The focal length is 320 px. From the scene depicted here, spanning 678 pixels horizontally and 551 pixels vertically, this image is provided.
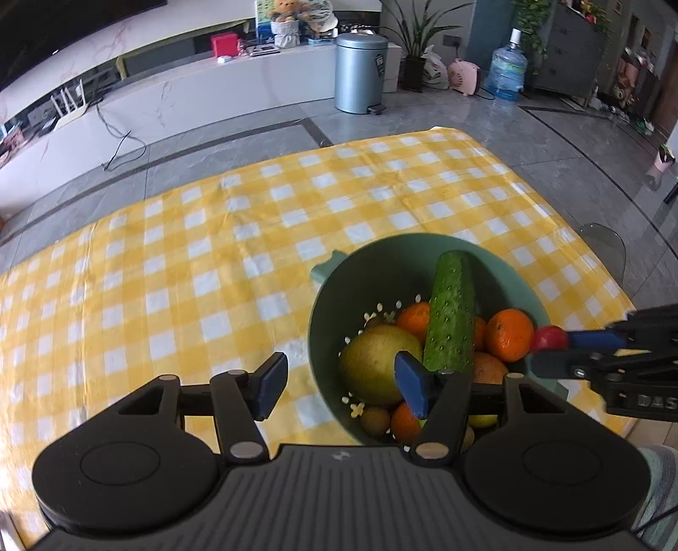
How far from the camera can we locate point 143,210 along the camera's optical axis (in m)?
0.40

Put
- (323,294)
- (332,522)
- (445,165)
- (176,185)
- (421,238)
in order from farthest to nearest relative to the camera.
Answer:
1. (176,185)
2. (445,165)
3. (421,238)
4. (323,294)
5. (332,522)

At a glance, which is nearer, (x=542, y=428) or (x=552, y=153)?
(x=542, y=428)

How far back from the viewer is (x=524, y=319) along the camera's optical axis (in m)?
0.23

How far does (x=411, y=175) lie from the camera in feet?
1.49

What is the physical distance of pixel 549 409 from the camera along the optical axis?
0.234 feet

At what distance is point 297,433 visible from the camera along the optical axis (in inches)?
9.66

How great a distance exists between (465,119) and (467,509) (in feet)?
6.21

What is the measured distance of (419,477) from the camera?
5.2 cm

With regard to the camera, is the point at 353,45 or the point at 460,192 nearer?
the point at 460,192

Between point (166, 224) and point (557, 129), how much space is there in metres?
2.43

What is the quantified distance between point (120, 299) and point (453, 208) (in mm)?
449

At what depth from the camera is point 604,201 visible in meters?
1.19

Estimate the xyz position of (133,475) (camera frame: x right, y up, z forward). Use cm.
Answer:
(-4.1, -3.8, 4.4)

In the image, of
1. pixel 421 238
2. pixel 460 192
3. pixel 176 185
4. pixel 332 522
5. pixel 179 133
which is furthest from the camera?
pixel 179 133

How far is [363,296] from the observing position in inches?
10.83

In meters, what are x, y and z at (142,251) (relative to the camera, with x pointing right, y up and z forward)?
(-0.258, 0.041, 0.354)

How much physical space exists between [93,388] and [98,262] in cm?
18.3

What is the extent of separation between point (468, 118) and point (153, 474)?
1.94 meters

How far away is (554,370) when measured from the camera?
6.01 inches

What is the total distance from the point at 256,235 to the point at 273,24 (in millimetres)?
1542

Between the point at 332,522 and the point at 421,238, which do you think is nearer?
the point at 332,522

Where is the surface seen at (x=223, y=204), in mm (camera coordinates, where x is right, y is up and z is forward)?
(-159, 108, 403)
